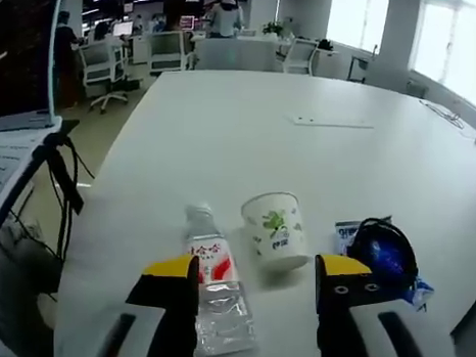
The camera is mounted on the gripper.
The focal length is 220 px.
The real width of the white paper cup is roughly 5.9cm.
